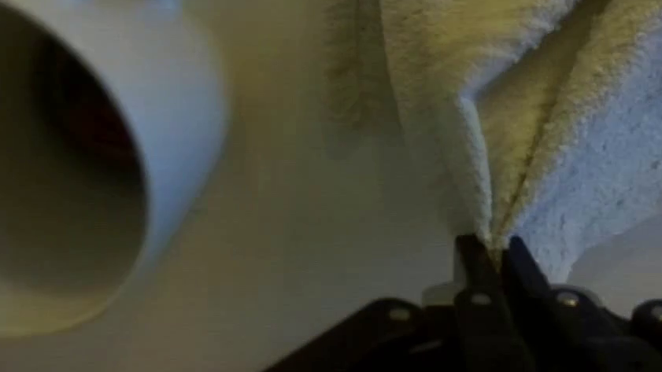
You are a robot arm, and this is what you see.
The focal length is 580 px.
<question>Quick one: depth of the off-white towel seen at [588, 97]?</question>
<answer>15.5 cm.</answer>
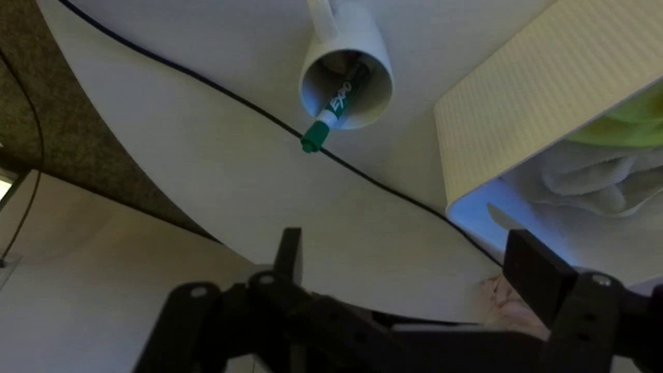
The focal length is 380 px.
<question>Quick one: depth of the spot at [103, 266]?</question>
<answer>154.5 cm.</answer>
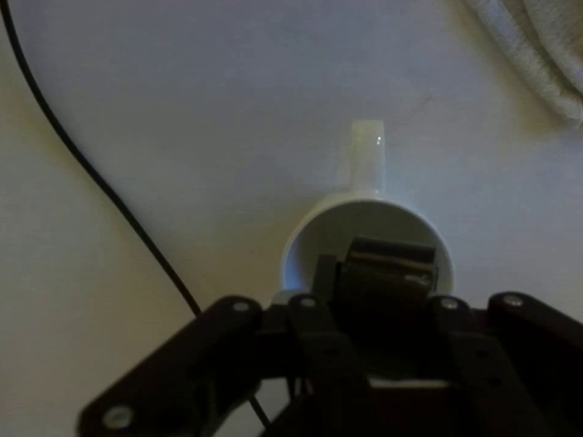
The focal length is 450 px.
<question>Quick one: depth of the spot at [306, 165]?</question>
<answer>31.4 cm.</answer>
